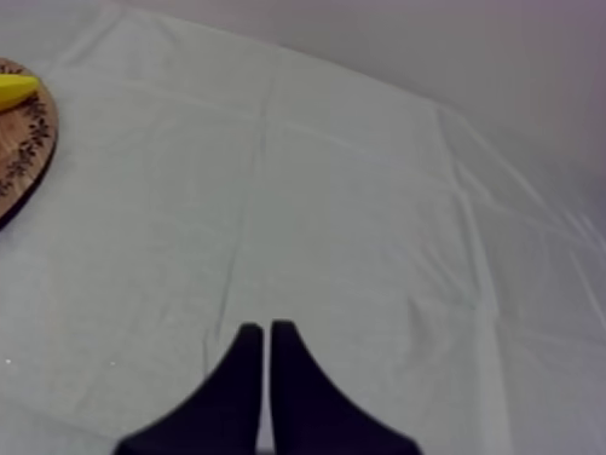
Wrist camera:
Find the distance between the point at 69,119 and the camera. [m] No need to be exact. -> The estimated depth of the point at 69,119 from the camera is 0.39 m.
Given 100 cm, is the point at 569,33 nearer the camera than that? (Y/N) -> Y
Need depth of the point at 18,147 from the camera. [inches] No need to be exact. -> In this image, the depth of the point at 18,147 is roughly 13 in.
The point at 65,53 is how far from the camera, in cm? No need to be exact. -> The range from the camera to the point at 65,53 is 46 cm.
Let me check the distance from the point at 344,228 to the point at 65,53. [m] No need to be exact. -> The vector from the point at 344,228 to the point at 65,53 has a length of 0.37 m.
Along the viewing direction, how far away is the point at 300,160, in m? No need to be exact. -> From the viewpoint of this photo, the point at 300,160 is 0.44 m away.
